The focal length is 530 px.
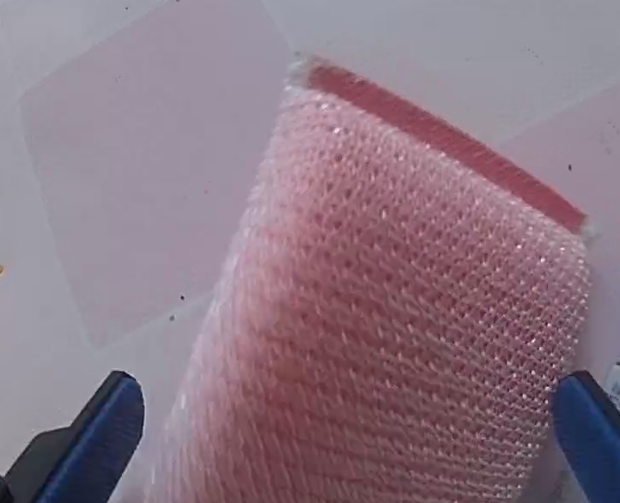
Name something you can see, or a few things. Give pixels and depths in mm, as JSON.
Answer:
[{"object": "pink sponge", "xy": [376, 321], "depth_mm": 101}]

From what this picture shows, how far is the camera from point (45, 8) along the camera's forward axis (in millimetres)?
171

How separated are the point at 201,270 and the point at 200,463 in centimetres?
6.4

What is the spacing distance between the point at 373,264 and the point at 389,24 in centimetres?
8.7

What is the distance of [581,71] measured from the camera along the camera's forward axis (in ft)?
0.453

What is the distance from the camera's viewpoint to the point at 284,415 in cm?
9.6

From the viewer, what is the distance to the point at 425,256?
0.105m

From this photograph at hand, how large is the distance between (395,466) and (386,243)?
0.047 metres

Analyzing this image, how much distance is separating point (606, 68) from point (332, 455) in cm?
13.5

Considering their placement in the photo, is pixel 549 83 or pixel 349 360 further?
pixel 549 83

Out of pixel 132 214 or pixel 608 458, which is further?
pixel 132 214

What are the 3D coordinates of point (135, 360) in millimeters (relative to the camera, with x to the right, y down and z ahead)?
(-51, 32, 147)

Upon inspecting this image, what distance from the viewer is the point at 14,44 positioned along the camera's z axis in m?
0.171

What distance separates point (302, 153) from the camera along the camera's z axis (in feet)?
0.342

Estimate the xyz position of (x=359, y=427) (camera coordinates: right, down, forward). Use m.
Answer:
(0.009, 0.035, 0.101)

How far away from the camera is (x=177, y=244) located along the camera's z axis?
0.149m

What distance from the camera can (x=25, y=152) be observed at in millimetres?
163
